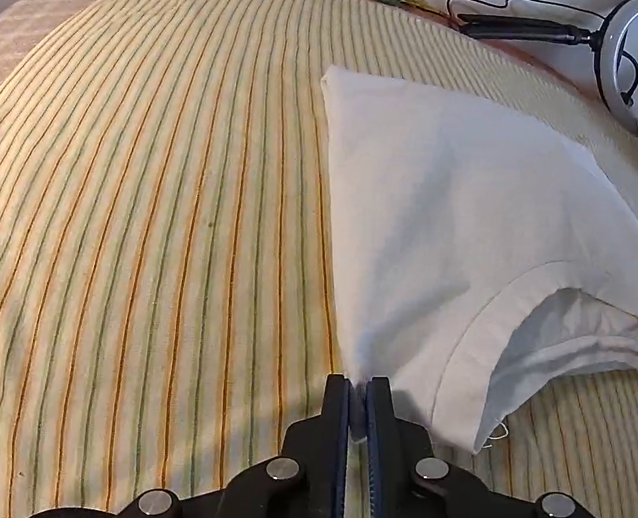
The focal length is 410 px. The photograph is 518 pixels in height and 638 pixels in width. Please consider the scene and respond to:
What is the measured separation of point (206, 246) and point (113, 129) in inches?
3.42

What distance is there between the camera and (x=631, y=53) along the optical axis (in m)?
0.451

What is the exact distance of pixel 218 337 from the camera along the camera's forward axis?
0.134 meters

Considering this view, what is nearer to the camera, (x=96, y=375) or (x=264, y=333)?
(x=96, y=375)

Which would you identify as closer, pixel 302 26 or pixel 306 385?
pixel 306 385

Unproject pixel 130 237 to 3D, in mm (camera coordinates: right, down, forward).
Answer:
(-73, -9, 146)

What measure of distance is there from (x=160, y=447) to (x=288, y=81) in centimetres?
21.1

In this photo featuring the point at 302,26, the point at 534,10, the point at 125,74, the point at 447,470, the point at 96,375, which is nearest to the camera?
the point at 447,470

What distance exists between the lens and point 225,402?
12.2cm

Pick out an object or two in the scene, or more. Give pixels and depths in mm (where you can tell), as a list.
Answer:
- striped bedspread (122, 264): 139 mm
- white t-shirt (473, 211)

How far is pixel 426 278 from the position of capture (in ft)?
0.447

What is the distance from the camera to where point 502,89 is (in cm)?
34.0

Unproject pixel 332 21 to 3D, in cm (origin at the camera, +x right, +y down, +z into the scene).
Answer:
(0.8, -20.8, 31.4)

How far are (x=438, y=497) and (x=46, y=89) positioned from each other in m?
0.259

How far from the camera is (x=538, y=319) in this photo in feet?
0.438

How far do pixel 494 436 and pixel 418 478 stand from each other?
3.32 inches

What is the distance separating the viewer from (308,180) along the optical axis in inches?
7.41

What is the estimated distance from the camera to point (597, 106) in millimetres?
464
